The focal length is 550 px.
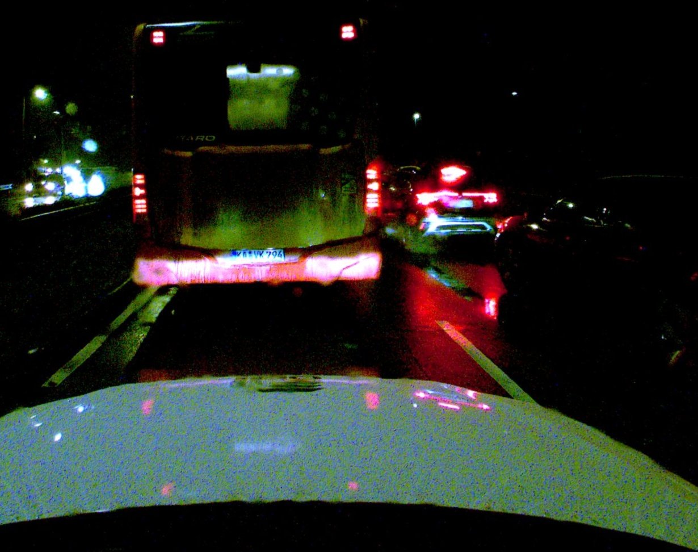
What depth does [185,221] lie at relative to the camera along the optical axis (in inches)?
209

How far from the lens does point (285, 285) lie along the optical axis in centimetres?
551

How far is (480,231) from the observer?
34.6ft

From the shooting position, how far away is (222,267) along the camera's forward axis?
5.44 metres

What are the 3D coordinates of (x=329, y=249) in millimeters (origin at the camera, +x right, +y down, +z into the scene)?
(-201, -249, 5566)

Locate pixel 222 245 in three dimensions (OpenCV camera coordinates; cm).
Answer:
(-126, -28, 540)

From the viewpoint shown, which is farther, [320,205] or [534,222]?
[534,222]

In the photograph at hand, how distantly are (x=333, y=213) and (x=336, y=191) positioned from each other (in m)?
0.22

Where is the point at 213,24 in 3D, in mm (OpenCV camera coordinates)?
(-1321, -2408, 4976)

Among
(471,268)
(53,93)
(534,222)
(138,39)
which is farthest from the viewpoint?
(53,93)

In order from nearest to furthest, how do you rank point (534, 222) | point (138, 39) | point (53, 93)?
1. point (138, 39)
2. point (534, 222)
3. point (53, 93)

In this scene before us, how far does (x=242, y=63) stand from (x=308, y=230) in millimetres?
1759

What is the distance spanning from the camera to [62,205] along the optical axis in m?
9.98

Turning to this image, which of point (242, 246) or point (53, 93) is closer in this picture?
point (242, 246)

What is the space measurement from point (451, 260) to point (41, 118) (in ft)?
170

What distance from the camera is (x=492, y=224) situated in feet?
34.4

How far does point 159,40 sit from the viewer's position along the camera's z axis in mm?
5026

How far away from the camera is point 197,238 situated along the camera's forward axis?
5.35 m

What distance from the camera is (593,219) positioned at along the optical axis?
538 centimetres

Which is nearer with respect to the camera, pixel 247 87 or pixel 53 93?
pixel 247 87

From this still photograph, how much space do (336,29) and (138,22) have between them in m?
1.96

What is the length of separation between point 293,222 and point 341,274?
2.29 feet

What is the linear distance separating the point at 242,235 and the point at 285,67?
1715 millimetres
